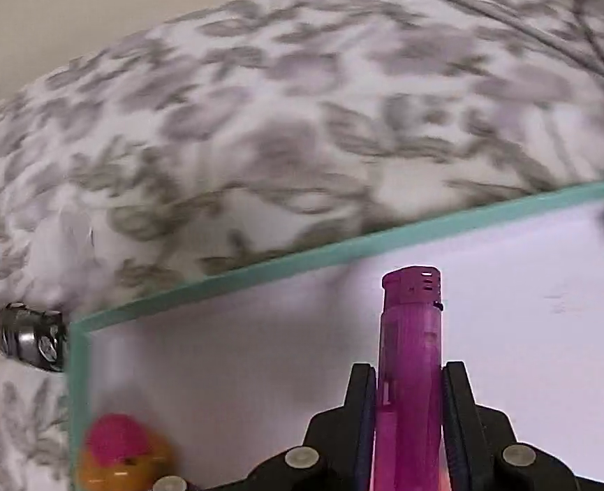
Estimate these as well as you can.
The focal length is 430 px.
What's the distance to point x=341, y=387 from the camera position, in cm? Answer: 18.1 cm.
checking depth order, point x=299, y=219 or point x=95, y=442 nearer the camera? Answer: Point x=95, y=442.
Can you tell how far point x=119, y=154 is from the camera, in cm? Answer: 29.7 cm.
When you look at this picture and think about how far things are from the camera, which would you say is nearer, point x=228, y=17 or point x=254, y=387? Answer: Point x=254, y=387.
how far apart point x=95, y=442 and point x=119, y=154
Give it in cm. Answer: 20.7 cm.
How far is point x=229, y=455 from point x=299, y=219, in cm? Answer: 12.1 cm.
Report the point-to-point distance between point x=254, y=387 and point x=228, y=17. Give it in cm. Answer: 31.8 cm.
